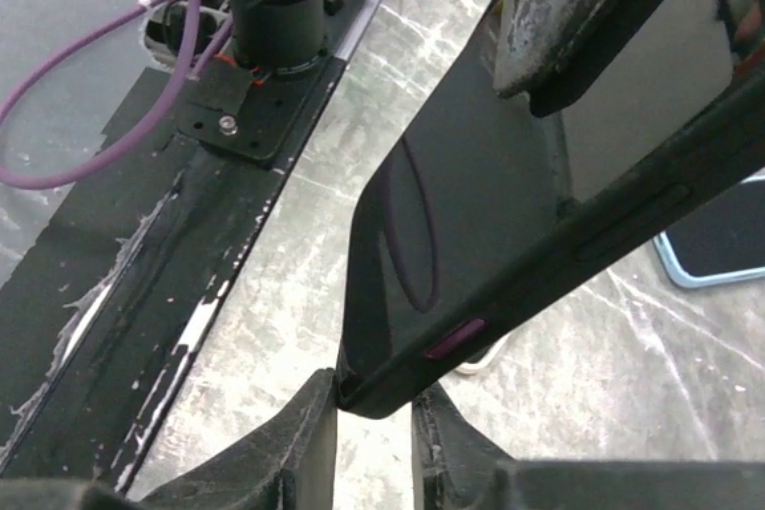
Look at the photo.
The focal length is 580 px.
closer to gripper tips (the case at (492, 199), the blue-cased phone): The case.
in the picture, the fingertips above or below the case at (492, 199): Below.
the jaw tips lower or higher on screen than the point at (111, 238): Lower.
